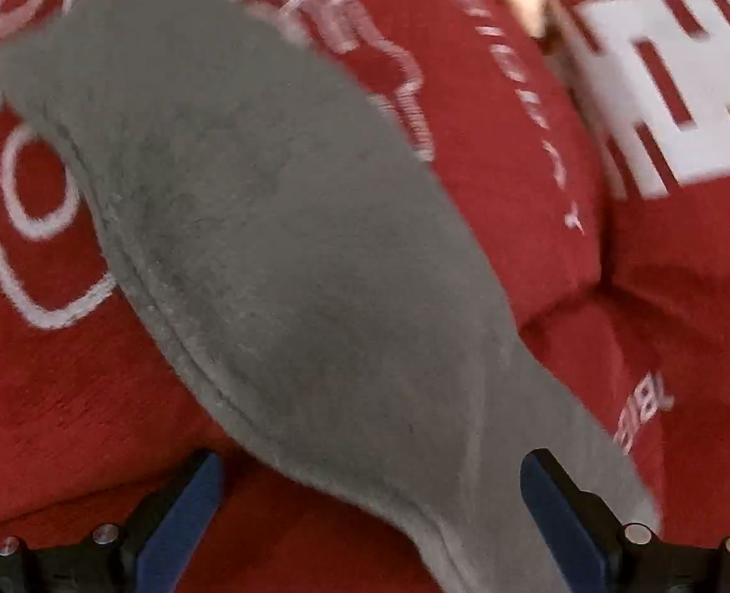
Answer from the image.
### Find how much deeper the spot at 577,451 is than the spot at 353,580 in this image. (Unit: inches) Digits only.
2.2

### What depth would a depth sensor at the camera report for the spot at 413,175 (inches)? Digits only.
4.7

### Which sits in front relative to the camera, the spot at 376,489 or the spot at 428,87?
spot at 376,489

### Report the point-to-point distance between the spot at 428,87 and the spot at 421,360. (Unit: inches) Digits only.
4.0

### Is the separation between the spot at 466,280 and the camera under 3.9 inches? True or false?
False.

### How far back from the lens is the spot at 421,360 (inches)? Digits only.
4.4

